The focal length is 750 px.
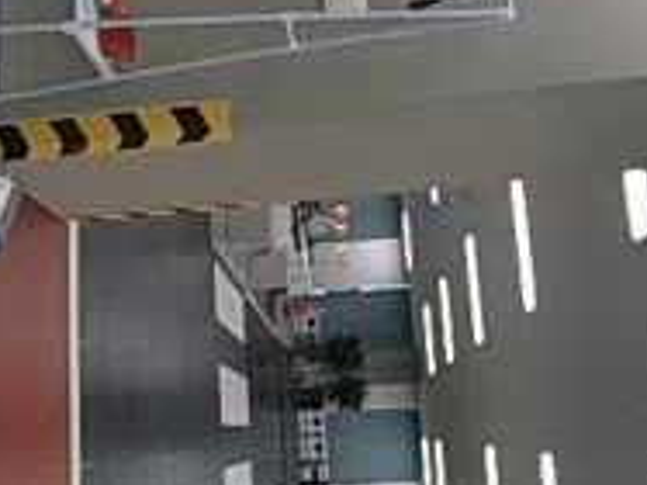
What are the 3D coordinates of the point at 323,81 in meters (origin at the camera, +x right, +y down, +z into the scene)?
(-0.009, -0.460, 2.234)

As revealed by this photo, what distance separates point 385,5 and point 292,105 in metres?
0.40

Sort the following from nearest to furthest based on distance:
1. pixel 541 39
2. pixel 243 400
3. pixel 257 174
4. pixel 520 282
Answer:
1. pixel 541 39
2. pixel 257 174
3. pixel 520 282
4. pixel 243 400

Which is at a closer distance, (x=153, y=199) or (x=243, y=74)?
(x=243, y=74)

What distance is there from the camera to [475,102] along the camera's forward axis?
7.348ft

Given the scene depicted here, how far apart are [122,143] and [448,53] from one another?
980mm

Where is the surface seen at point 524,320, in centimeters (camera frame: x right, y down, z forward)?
(174.1, 70.2, 686.1)

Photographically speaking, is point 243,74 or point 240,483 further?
point 240,483

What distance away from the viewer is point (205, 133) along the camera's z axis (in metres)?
2.24

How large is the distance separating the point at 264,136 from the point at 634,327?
9.541 feet

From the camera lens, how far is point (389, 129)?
236.7 centimetres

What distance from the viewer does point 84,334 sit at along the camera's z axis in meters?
3.22

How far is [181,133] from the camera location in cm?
224.2

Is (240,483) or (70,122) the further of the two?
(240,483)

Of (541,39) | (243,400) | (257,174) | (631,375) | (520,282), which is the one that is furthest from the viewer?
(243,400)

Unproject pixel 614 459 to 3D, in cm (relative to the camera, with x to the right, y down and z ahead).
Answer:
(177.8, 134.6, 478.3)

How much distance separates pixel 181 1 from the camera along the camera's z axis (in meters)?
2.31

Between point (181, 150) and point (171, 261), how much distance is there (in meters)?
2.92

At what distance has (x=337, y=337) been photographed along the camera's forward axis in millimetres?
12332

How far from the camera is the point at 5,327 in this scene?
8.012 ft

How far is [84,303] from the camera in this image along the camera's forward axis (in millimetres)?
3271

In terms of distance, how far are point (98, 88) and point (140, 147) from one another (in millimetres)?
210

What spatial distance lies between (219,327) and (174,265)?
183.0 centimetres
